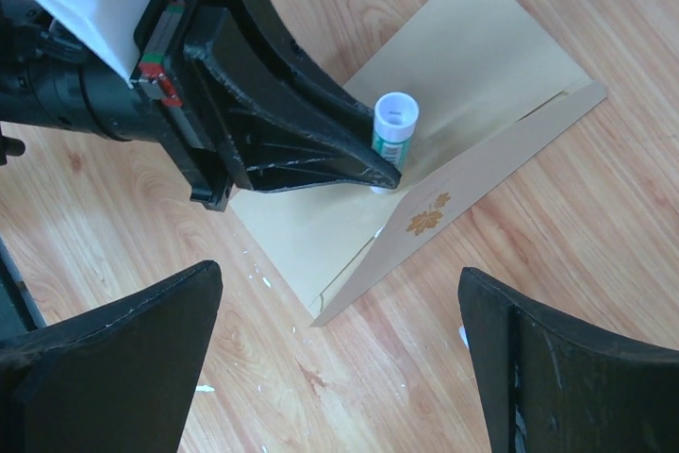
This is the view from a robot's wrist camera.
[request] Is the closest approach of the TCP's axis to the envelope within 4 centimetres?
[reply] No.
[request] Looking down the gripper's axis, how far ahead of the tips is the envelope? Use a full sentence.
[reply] To be level with the envelope, the gripper must still advance 14.0 centimetres.
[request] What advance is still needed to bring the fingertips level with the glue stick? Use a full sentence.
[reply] Counting only the direction the gripper points, the glue stick is ahead of the jaw tips by 6.7 centimetres.
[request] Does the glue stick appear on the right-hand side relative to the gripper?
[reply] Yes.
